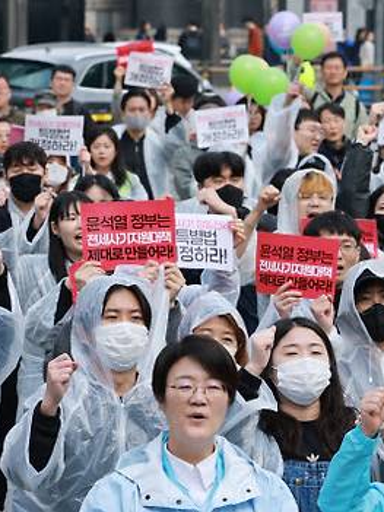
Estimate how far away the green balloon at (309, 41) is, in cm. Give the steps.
Edges: (290, 41), (328, 41)
Actual span ≈ 32.8 cm
Apparent span = 328 − 290 = 38 px
Focal length ≈ 2040 px
Distance = focal length × actual span ÷ apparent span = 2040 × 32.8 ÷ 38 = 1760.8 cm
